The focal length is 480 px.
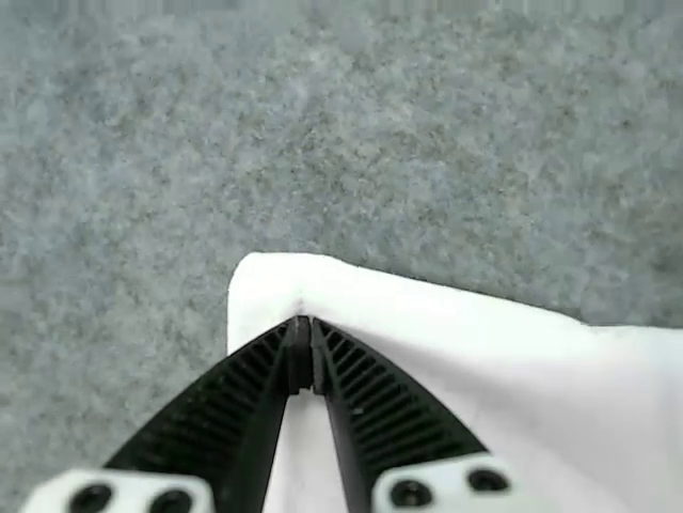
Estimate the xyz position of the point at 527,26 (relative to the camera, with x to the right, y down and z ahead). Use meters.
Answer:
(0.051, -0.058, 0.125)

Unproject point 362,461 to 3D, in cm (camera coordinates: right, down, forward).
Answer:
(0.6, 3.5, 8.2)

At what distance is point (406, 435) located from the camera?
0.285 ft

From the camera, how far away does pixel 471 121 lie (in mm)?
125

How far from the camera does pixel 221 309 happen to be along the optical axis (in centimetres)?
13.3

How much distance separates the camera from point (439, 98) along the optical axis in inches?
5.02

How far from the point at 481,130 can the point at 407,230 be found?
0.032 m

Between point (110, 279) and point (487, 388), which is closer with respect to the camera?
point (487, 388)

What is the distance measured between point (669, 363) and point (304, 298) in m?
0.086

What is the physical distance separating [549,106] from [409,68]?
0.037 metres

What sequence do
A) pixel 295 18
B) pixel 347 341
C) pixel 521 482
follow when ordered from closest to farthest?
pixel 521 482 < pixel 347 341 < pixel 295 18

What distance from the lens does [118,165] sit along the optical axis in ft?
0.473

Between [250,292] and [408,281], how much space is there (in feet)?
0.140

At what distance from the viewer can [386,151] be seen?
129 mm

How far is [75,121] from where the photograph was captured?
0.149 metres

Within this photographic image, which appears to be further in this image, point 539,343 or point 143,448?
point 539,343

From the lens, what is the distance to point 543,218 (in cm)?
11.9

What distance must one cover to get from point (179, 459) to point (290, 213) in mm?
70

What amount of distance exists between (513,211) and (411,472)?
0.071 metres

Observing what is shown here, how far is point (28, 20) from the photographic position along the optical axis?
0.157 m

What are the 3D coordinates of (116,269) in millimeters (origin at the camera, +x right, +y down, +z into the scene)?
(-61, 5, 141)

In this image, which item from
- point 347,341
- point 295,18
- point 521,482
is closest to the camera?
point 521,482

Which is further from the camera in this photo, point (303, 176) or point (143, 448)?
point (303, 176)
